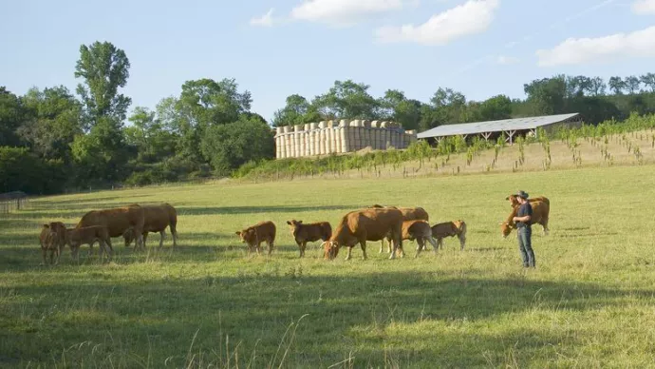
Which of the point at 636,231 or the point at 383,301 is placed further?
the point at 636,231

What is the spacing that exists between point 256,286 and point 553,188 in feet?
115

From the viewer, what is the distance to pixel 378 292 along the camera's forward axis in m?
12.1

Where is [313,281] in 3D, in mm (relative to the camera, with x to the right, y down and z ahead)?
(-260, 1818, 13633)

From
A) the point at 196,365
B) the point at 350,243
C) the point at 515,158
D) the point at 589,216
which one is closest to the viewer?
the point at 196,365

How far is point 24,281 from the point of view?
14328 mm

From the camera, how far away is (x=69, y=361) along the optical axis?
26.4 feet

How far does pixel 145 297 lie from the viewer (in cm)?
1206

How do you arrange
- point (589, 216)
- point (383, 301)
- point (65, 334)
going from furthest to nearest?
point (589, 216)
point (383, 301)
point (65, 334)

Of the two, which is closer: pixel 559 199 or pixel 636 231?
pixel 636 231

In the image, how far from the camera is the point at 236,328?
9.64m

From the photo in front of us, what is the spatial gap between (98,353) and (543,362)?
4988mm

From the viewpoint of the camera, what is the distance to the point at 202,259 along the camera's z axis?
1772cm

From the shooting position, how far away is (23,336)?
9250mm

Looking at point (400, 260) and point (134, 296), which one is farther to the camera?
point (400, 260)

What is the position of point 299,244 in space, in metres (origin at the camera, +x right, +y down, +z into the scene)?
(-0.72, 1.55, 18.52)

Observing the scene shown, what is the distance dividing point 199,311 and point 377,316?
271 cm

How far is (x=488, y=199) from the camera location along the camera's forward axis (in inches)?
1578

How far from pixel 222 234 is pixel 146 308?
14.0m

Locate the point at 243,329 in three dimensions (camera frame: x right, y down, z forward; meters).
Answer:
(-1.11, 1.91, 9.55)

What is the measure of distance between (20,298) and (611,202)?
27.4m

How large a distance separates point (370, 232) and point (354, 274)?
3532mm

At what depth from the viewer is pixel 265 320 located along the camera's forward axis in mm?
10102
